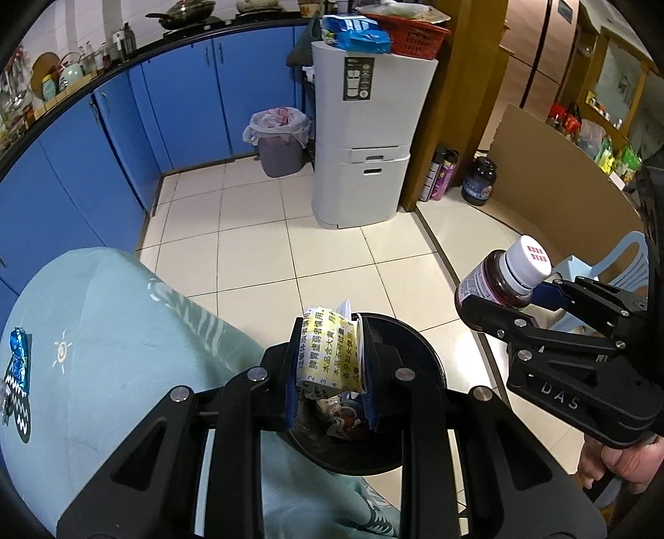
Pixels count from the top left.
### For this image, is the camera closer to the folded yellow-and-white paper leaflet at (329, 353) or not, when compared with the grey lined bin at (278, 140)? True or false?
true

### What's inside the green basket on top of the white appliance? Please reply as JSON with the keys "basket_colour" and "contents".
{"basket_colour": "red, not green", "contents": "what look like plastic bags or packets"}

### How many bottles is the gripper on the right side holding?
Just one

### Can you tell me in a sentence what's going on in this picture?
A black gripper holds a crumpled yellow and white printed wrapper over a round black bin, beside a table with a pale teal cloth in a tiled kitchen with curved cabinets, while a second gripper on the right holds a bottle.

